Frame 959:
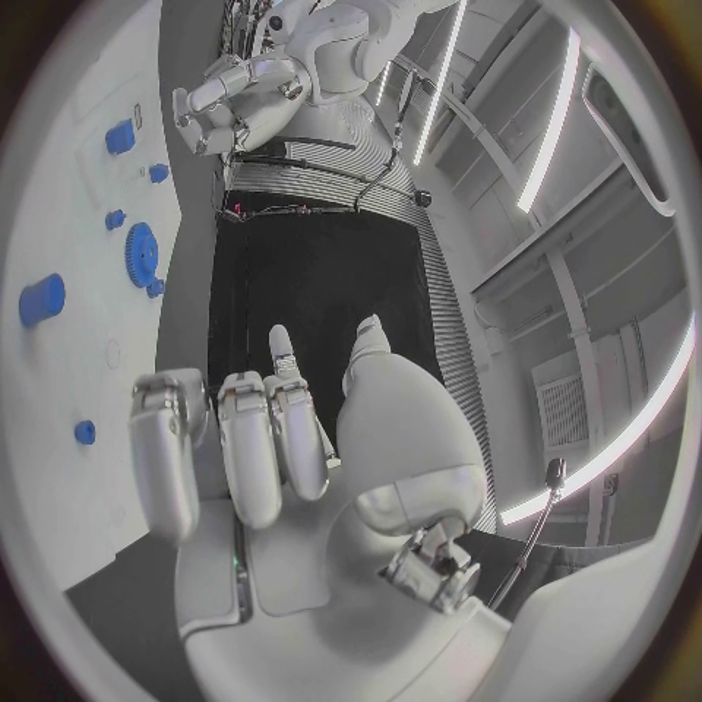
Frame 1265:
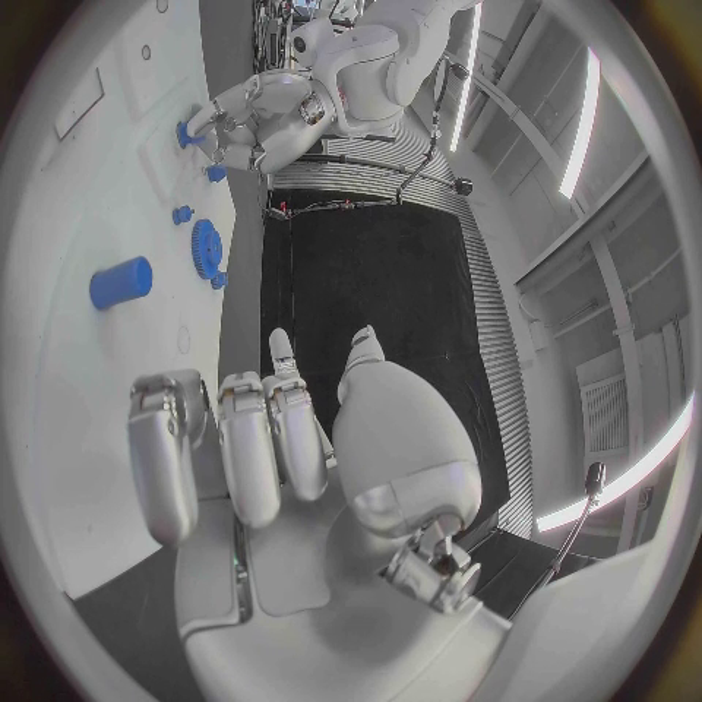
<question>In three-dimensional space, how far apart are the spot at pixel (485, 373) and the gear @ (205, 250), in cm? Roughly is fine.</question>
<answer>146 centimeters.</answer>
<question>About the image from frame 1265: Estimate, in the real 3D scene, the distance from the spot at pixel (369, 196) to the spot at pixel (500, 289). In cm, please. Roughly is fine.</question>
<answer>128 centimeters.</answer>
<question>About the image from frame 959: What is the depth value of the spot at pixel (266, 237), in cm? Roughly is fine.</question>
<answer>87 centimeters.</answer>
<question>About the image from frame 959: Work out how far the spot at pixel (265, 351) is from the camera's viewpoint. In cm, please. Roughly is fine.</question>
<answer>81 centimeters.</answer>
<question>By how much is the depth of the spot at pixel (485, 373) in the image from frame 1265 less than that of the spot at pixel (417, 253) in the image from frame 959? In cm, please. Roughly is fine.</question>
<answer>19 centimeters.</answer>
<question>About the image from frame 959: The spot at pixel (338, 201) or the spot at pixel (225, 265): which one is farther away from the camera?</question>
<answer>The spot at pixel (338, 201).</answer>
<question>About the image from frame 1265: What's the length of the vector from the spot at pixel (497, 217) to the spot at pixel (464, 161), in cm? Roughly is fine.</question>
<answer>81 centimeters.</answer>
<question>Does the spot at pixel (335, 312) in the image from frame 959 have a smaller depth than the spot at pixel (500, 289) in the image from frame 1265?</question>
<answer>Yes.</answer>
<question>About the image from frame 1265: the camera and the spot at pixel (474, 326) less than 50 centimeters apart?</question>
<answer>No.</answer>
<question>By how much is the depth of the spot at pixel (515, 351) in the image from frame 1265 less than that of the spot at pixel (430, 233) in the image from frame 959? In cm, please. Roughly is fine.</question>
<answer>40 centimeters.</answer>
